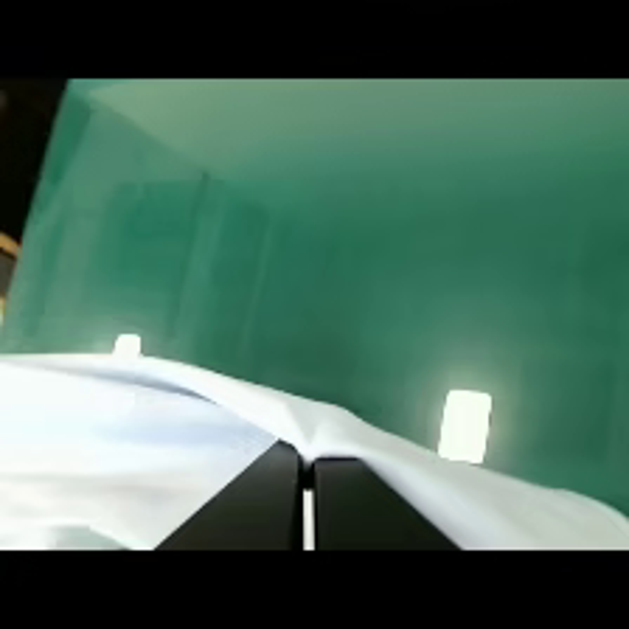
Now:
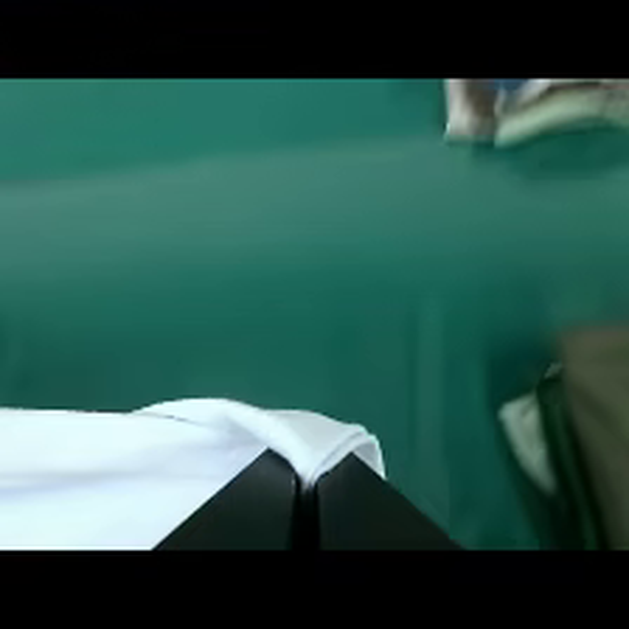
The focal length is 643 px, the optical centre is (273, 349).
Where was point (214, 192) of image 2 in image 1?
out of view
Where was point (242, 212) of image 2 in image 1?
out of view
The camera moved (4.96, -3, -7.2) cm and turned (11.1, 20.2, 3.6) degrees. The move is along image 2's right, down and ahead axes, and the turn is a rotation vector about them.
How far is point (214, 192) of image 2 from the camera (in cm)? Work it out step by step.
Match in image 1: out of view, so can't triangulate
Estimated depth: about 68.7 cm
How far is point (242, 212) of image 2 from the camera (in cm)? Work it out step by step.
Match in image 1: out of view, so can't triangulate
Estimated depth: about 67.4 cm
